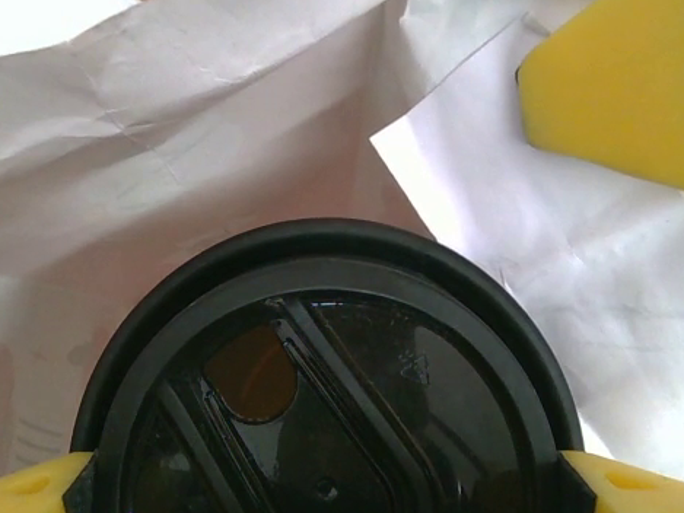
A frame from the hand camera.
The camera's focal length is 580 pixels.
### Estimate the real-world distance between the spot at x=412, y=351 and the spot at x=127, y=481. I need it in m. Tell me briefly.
Roughly 0.047 m in a straight line.

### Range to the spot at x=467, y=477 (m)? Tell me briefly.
About 0.088 m.

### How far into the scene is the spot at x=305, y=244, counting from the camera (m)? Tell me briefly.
Close to 0.100 m.

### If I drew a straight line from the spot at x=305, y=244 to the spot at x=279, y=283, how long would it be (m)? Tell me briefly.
~0.011 m

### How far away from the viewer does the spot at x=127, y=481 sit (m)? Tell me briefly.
The spot at x=127, y=481 sits about 0.082 m away.

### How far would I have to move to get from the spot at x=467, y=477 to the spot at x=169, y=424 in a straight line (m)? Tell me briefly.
About 0.046 m apart.

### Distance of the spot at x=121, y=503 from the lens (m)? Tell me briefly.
Approximately 0.081 m.

